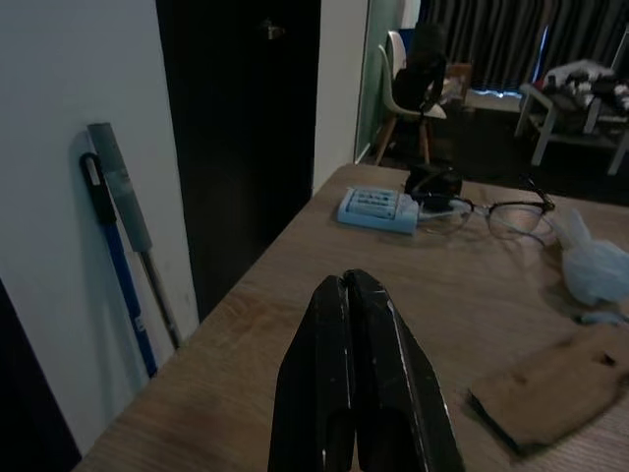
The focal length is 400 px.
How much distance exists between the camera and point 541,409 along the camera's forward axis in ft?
0.772

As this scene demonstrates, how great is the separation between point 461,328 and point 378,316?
244mm

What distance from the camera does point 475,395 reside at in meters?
0.243

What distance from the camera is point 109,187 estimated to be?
1.884ft

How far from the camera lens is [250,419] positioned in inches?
8.94

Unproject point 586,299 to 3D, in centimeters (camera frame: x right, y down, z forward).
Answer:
(21.5, 5.1, 31.9)

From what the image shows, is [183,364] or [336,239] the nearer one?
[183,364]

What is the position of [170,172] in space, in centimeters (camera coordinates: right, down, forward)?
(-26.8, -11.6, 75.2)

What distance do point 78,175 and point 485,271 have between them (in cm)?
53.2

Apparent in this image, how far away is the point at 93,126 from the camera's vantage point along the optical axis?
21.48 inches

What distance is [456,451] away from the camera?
0.060 m

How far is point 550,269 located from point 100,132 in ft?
1.854

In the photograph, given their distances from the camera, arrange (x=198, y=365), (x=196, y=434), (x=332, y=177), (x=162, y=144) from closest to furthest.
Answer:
(x=196, y=434) → (x=198, y=365) → (x=332, y=177) → (x=162, y=144)

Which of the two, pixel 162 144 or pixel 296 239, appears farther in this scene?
pixel 162 144

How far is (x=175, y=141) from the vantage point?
74.8 cm

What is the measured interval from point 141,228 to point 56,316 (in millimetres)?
168

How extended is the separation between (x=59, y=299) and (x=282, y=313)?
1.430 feet

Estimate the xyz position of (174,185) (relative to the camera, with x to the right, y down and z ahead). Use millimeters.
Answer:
(-268, -94, 774)

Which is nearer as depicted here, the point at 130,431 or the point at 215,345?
the point at 130,431

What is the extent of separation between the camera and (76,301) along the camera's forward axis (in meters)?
0.607

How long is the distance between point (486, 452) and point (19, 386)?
582mm

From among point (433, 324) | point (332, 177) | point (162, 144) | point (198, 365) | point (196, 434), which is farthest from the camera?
point (162, 144)

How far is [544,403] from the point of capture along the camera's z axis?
0.783 feet
